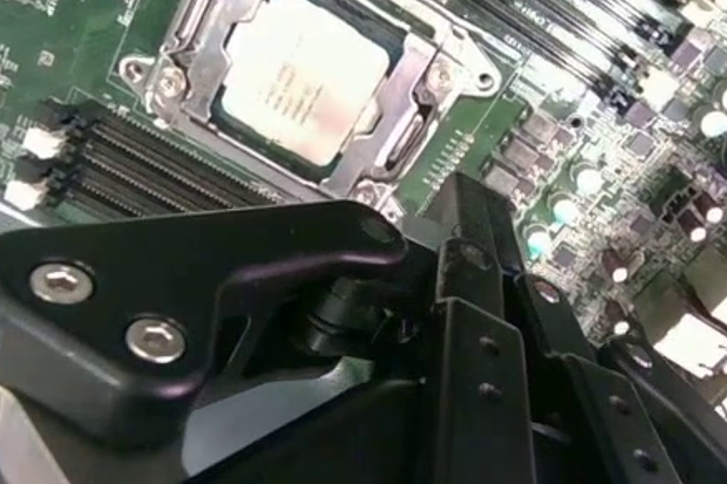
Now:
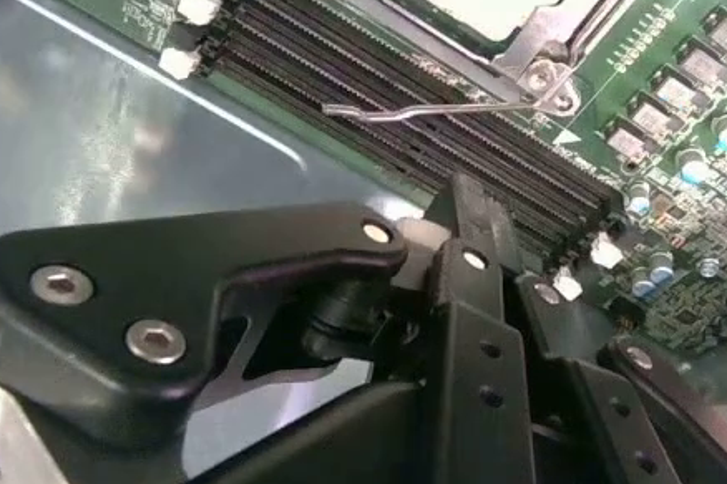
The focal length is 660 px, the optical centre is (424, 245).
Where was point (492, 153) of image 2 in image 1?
hidden
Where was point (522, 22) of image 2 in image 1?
[341, 149]
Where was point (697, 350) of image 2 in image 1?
hidden
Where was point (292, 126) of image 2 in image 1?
hidden
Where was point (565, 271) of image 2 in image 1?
hidden
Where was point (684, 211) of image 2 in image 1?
hidden
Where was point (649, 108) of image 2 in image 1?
hidden
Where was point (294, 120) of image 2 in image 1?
hidden
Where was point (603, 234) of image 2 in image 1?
hidden
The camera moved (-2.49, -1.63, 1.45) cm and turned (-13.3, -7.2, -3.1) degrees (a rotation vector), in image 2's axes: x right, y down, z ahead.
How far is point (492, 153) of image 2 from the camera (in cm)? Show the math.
Same point in image 1: hidden, so can't triangulate
Estimated depth ≈ 21.8 cm
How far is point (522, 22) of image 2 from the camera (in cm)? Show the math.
Same point in image 1: (341, 149)
Lens distortion: small
Without the rotation = (341, 149) rotated by (13.3, 7.2, 3.1) degrees = (432, -17)
Parallax in x = 432 − 522 = -90 px
Pixels from centre = 432 − 424 = 8 px
Depth = (focal length × move right − pixels from centre × move ahead) ÷ parallax = (660 × (-2.49) − 8 × 1.45) ÷ (-90) = (-1643.4 − 11.6) ÷ (-90) = -1655 ÷ (-90) = 18.4 cm
